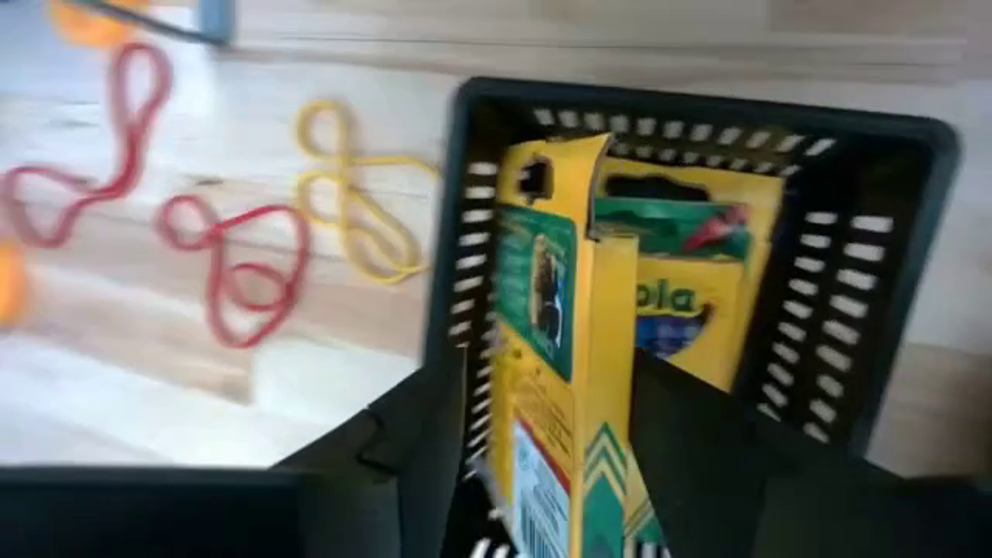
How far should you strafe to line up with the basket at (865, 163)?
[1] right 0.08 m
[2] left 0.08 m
[1]
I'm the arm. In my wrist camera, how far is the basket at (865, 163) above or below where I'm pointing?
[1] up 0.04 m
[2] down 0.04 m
[1]
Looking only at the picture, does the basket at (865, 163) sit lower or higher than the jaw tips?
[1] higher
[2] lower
[1]
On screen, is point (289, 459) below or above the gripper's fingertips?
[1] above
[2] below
[2]
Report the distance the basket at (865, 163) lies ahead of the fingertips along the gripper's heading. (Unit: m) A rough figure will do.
0.03 m
